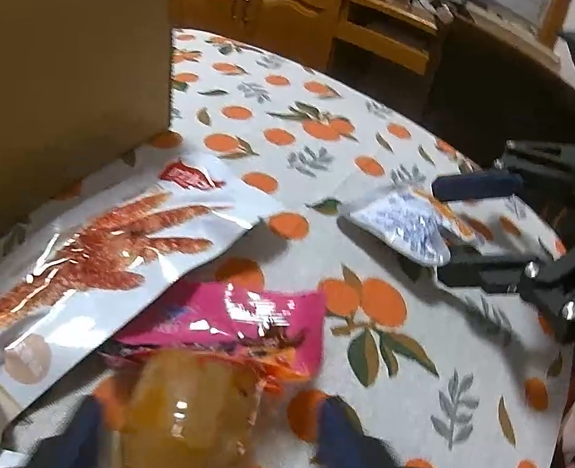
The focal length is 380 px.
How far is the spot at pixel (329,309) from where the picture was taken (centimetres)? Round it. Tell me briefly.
The spot at pixel (329,309) sits 16 centimetres from the camera.
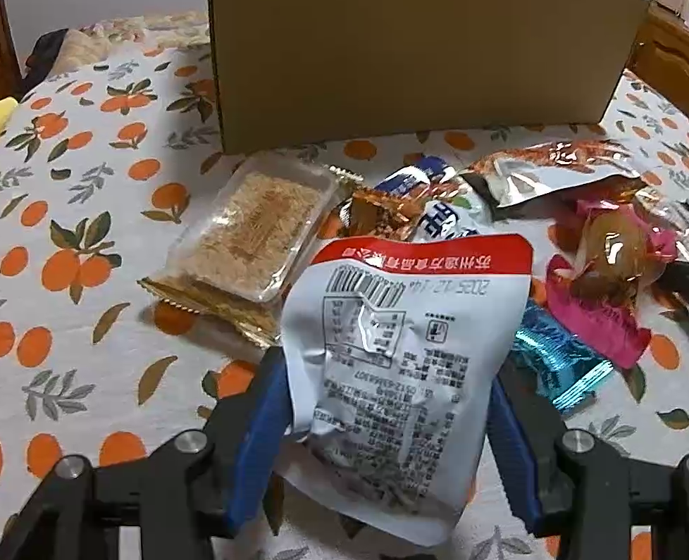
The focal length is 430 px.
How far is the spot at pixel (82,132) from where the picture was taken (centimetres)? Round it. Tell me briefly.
The spot at pixel (82,132) sits 26 centimetres from the camera.
